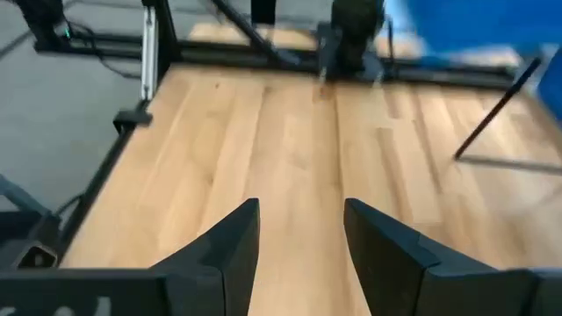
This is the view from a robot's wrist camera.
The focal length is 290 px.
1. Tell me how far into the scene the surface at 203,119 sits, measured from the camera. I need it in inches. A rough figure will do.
19
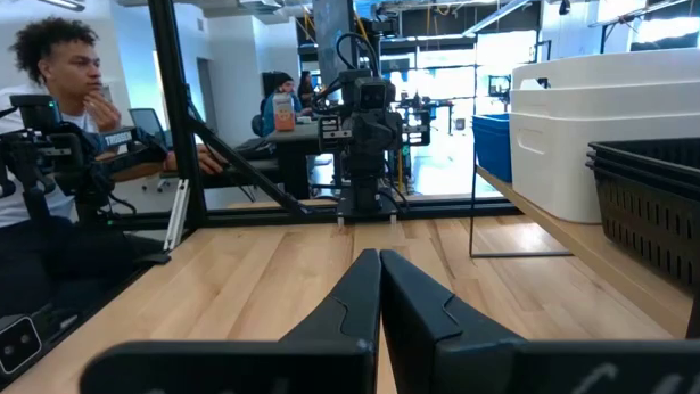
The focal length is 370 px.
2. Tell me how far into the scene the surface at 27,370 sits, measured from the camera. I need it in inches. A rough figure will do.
15
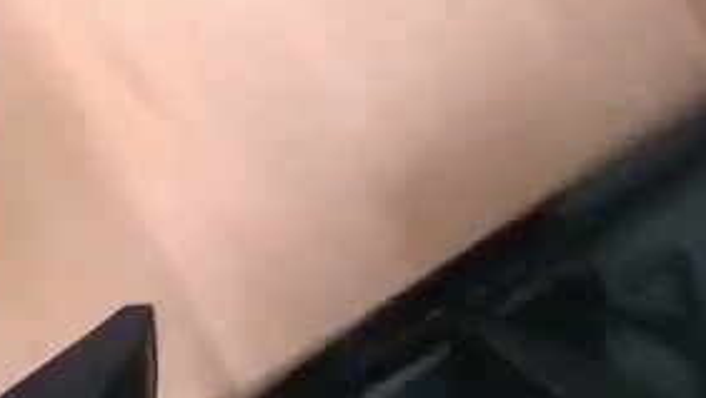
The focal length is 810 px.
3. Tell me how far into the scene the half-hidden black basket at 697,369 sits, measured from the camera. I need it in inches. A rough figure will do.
6
